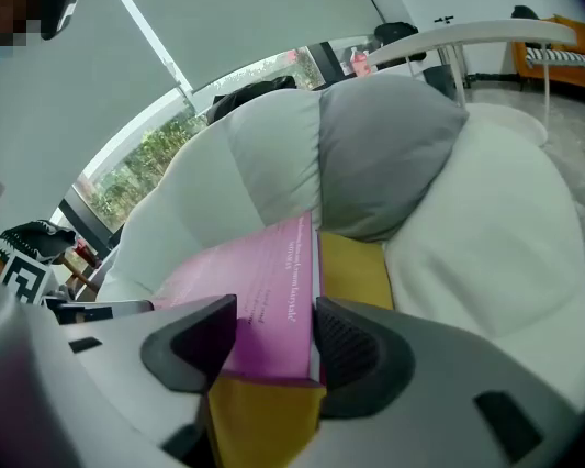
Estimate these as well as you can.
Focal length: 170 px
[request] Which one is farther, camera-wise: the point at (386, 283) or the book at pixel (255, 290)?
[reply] point at (386, 283)
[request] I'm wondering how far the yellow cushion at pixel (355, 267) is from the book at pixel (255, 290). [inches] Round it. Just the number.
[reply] 6
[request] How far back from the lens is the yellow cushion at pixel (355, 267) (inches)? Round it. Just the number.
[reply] 9
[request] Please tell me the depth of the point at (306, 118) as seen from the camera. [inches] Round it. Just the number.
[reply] 11
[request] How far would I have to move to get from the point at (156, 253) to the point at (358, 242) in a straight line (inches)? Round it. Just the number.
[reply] 17
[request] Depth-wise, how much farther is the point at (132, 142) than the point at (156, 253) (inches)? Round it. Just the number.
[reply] 9
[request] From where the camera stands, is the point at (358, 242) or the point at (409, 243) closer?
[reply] point at (409, 243)
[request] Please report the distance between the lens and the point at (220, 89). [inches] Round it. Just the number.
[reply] 26
